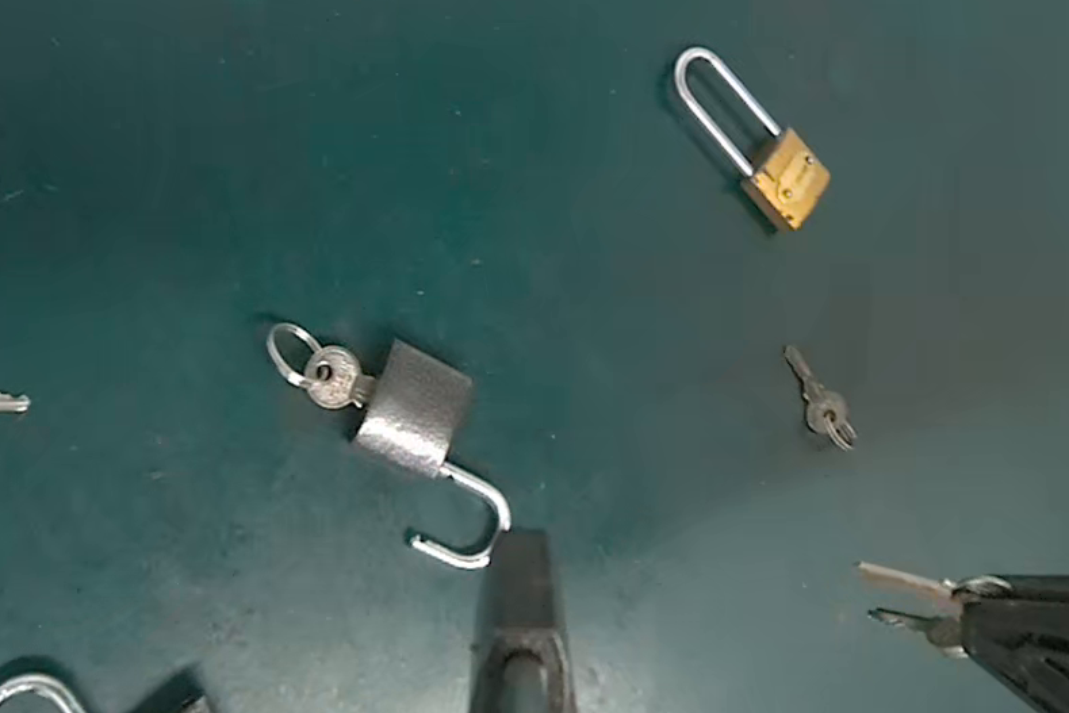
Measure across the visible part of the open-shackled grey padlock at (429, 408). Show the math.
Real size ≈ 3.6 cm
Edges: (370, 454), (470, 378)
Size in pixels = sqrt((470 - 370)^2 + (454 - 378)^2) = 126 px
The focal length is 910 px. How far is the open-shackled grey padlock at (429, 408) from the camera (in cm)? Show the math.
Depth = focal length * real size / size in pixels = 910 * 3.6 / 126 = 26.0 cm
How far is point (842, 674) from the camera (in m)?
0.33
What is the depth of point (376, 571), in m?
0.27
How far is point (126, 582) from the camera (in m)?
0.24
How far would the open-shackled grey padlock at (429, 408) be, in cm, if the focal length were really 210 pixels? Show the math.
Depth = focal length * real size / size in pixels = 210 * 3.6 / 126 = 6.0 cm
